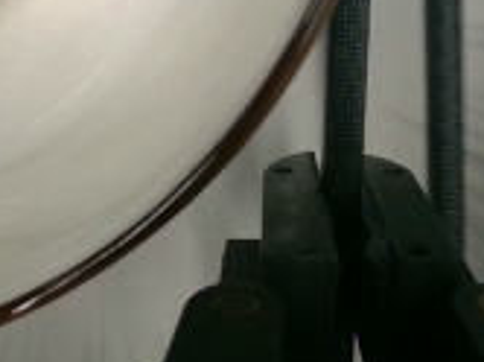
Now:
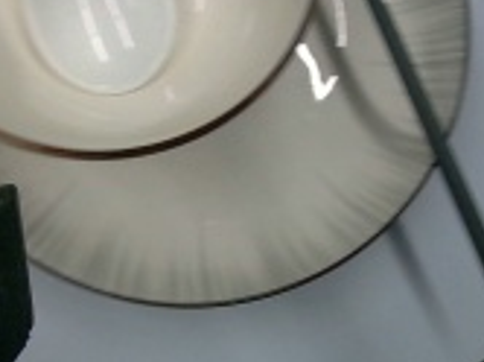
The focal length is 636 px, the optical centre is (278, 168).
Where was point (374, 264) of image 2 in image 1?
out of view
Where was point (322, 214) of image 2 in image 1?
hidden
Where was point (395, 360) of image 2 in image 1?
out of view
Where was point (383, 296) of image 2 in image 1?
out of view
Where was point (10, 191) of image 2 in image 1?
on the gripper
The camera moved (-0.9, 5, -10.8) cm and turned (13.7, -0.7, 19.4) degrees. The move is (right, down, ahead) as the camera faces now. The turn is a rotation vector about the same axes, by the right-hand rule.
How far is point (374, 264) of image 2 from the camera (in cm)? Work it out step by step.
Match in image 1: out of view, so can't triangulate
Depth: about 24.3 cm
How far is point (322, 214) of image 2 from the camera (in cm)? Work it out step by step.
Match in image 1: hidden, so can't triangulate
Depth: about 22.3 cm
